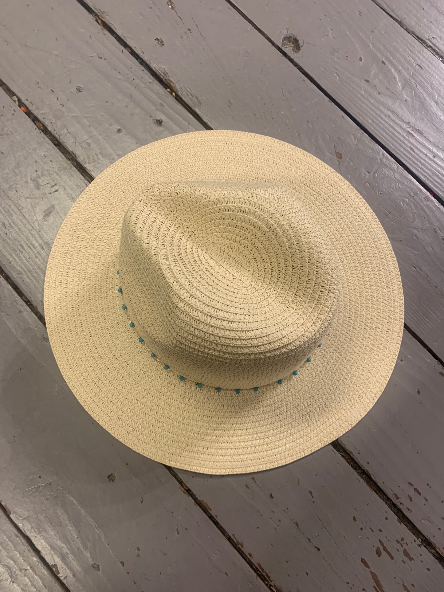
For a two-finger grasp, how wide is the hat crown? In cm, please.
19.0 cm
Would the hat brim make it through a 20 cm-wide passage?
no
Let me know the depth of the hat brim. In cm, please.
47.3 cm
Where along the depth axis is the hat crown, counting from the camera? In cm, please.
39.7 cm
